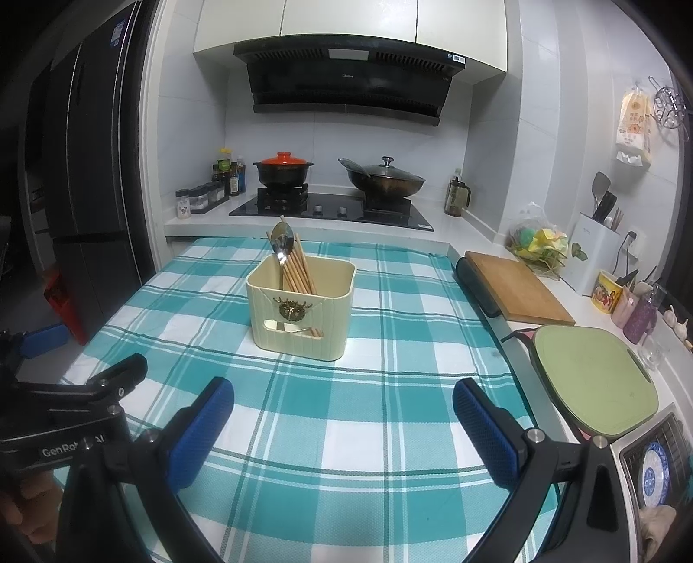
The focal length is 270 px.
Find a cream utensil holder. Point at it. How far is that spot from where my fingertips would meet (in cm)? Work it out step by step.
Where the fingertips would meet: at (344, 373), depth ~ 12.9 cm
Cream utensil holder: at (325, 311), depth ~ 37.0 cm
Forward = object depth - fingertip depth = 37.0 - 12.9 = 24.1 cm
Right of the fingertips ~ -2.4 cm
Down from the fingertips ~ -2.0 cm
Distance = sqrt(forward**2 + right**2 + down**2) = sqrt(24.1**2 + (-2.4)**2 + (-2.0)**2) = 24.3 cm
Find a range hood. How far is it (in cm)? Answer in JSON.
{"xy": [294, 73], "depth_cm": 80.4}
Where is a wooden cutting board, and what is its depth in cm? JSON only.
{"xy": [523, 299], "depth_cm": 48.5}
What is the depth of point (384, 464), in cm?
27.9
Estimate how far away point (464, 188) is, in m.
1.06
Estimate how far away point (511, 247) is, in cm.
82.0
